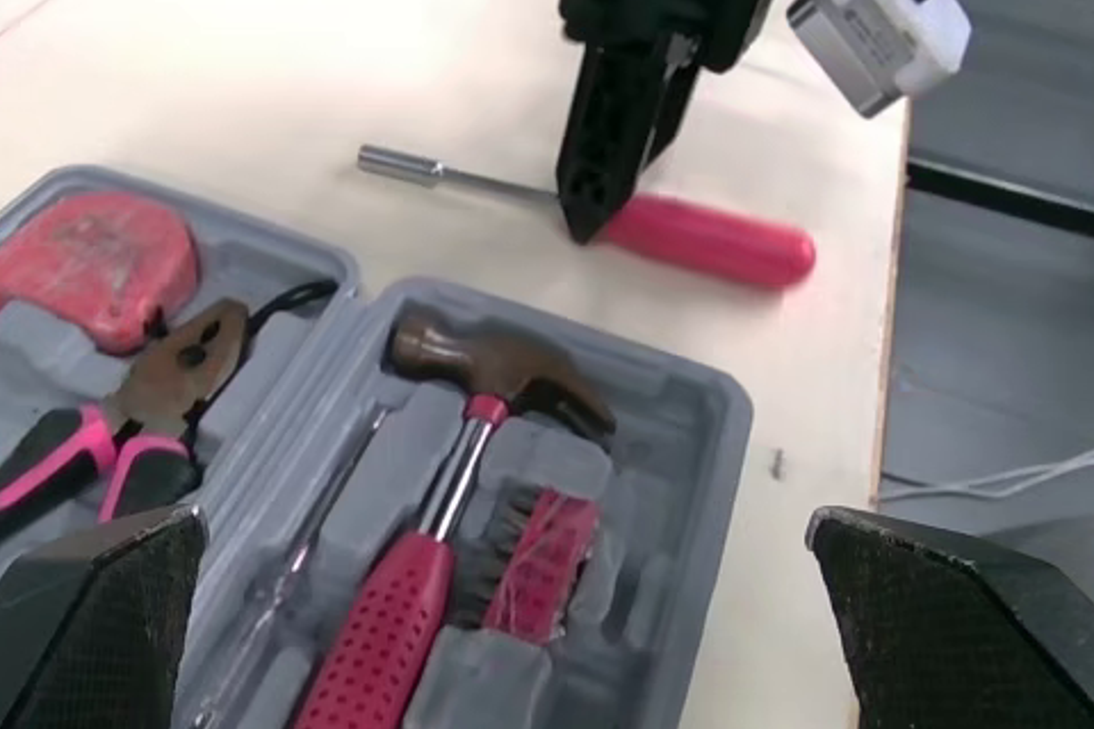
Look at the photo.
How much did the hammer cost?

The photo can't show that.

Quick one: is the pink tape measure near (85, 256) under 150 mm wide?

yes

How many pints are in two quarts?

Four pints.

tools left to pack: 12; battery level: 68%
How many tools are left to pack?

There are 12 tools left to pack.

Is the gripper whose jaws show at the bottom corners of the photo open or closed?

It is open.

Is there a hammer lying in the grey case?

Yes, a hammer is lying in the grey case.

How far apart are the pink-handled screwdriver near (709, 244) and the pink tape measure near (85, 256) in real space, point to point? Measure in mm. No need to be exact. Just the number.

214

